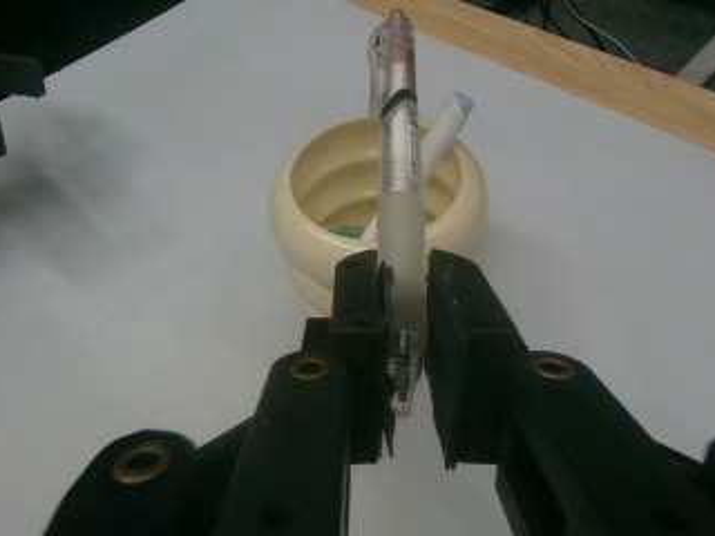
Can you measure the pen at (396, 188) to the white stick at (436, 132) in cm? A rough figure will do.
About 13 centimetres.
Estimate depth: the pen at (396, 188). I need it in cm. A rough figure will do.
About 10 centimetres.
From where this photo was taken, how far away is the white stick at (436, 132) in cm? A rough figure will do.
About 22 centimetres.
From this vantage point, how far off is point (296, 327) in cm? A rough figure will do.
About 29 centimetres.
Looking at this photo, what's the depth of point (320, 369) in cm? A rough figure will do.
About 7 centimetres.
